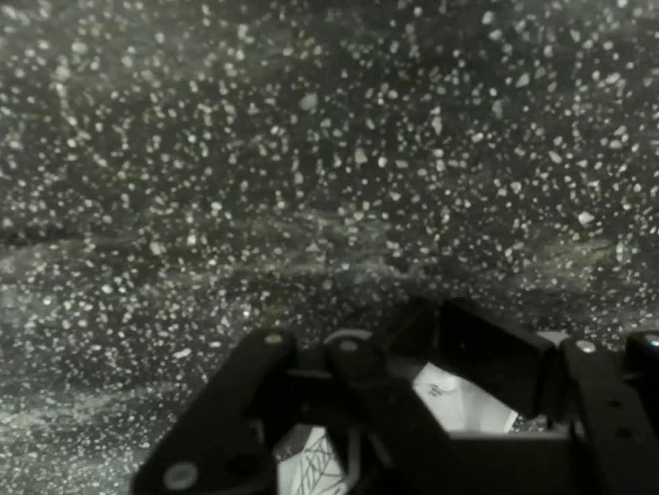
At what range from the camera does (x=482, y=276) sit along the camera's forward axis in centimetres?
15.3

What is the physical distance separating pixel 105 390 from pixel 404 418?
14.1 cm

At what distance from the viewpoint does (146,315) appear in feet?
0.554

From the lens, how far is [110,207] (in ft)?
0.483

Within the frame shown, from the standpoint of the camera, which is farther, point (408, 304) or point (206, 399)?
point (408, 304)

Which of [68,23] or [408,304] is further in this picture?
[408,304]

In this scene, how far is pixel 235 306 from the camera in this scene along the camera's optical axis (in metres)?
0.165

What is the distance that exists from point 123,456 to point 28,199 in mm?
120

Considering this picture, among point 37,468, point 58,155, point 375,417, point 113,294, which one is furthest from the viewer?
point 37,468

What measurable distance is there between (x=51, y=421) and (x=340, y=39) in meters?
0.183

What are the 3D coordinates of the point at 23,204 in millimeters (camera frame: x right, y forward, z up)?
(-88, 148, 12)

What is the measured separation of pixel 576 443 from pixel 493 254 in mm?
65

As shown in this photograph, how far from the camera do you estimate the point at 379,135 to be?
13.1 centimetres

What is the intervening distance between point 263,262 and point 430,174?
0.057 m

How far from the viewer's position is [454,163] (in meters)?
0.134

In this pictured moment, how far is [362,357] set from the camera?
4.62 inches

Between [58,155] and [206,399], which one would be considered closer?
[206,399]

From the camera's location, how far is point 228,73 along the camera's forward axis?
125mm

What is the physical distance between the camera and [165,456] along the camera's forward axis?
0.287 feet

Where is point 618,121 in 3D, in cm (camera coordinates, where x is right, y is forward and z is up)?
(7.3, 12.5, 3.2)

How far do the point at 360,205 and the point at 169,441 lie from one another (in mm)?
79

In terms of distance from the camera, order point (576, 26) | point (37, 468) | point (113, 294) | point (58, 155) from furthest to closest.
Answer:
point (37, 468) → point (113, 294) → point (58, 155) → point (576, 26)

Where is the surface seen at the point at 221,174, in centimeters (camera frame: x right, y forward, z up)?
(-3.0, 14.0, 2.0)
